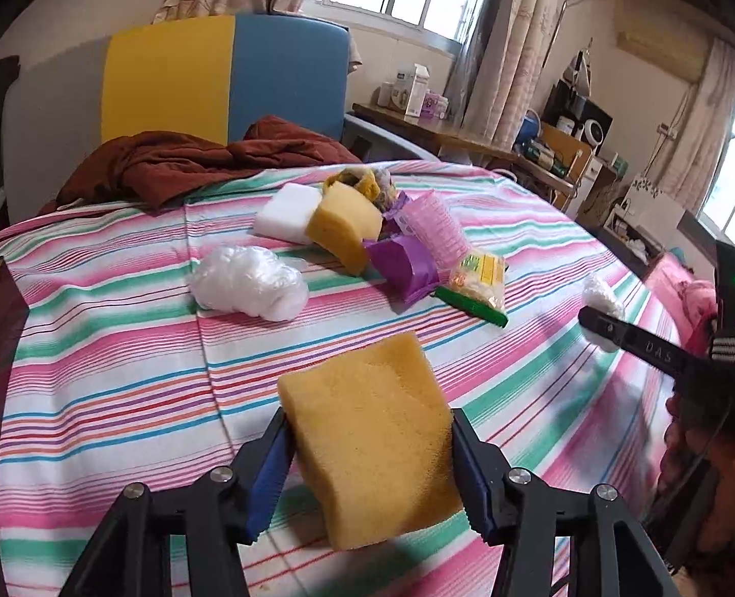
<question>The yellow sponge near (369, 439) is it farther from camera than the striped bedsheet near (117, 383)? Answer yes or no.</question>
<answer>no</answer>
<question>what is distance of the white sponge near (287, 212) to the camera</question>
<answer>The camera is 27.2 cm from the white sponge near (287, 212).</answer>
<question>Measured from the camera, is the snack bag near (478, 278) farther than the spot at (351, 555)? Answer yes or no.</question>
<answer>yes</answer>
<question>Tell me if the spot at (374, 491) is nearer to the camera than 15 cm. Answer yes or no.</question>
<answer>yes</answer>
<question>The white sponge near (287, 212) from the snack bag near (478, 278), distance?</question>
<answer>About 17.7 cm apart.</answer>
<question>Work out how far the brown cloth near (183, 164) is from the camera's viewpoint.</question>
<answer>About 28.5 cm.</answer>
